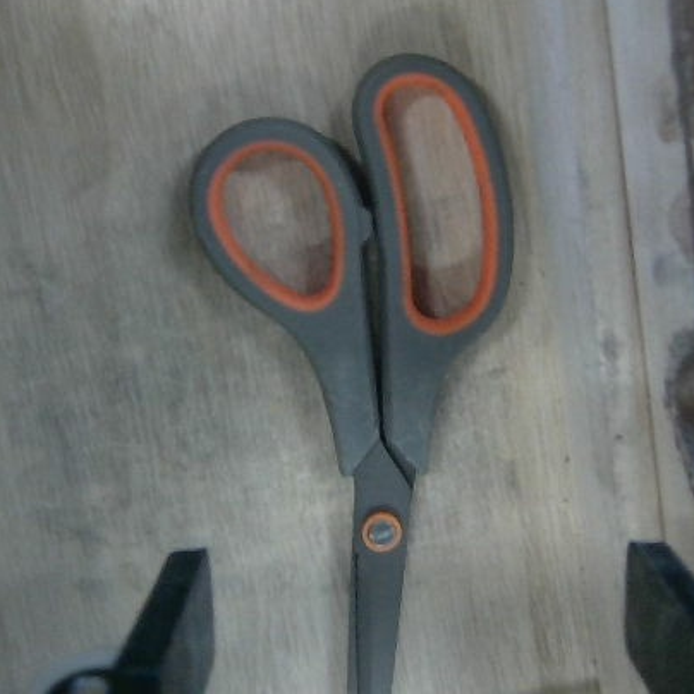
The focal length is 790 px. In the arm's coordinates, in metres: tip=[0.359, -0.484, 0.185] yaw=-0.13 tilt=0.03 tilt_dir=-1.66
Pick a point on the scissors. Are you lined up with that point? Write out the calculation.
Scissors: at (377, 315)
Going straight down, the gripper lands at: (399, 466)
Error right in the image ≈ -0.006 m
Error up in the image ≈ 0.043 m
Image right, in the arm's axes = (cos(yaw), sin(yaw)) = (cos(-0.13), sin(-0.13)) = (0.992, -0.130)
Image up, in the arm's axes = (-sin(yaw), cos(yaw)) = (0.130, 0.992)
Move = error right · image right + error up · image up = -0.006 · (0.992, -0.130) + 0.043 · (0.130, 0.992) = (0.000, 0.043) m
New position = tip + move = (0.359, -0.484) + (0.000, 0.043) = (0.359, -0.441) m
Length of the move = √(0.000² + 0.043²) = 0.043 m
Lined up (within 0.02 m)? 0.043 ≥ 0.02, so no
